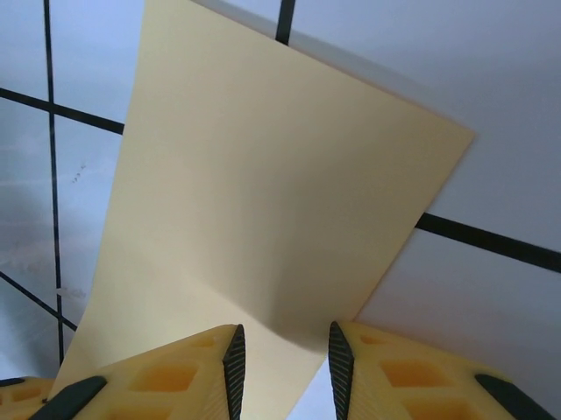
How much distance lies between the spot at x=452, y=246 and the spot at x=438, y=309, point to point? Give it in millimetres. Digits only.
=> 16
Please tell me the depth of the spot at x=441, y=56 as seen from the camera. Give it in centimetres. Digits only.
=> 6.9
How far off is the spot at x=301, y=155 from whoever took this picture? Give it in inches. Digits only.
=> 3.5
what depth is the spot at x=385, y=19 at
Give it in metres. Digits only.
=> 0.072
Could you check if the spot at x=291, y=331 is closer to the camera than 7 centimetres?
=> no
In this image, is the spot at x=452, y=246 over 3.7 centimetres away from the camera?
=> yes
